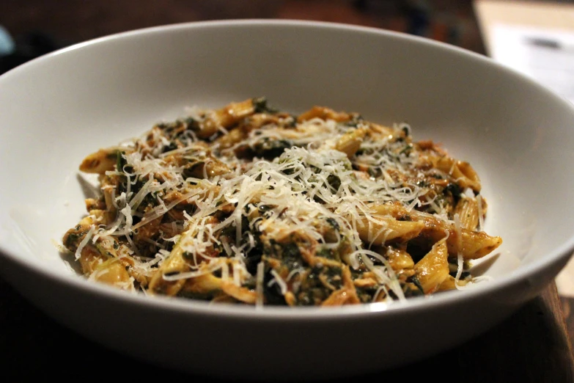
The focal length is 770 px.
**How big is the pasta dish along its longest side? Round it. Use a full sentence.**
Based on the photo, the length of the pasta dish is estimated at 15 centimetres.

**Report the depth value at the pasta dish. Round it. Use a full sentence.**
The distance from the camera to the pasta dish is 27 centimetres.

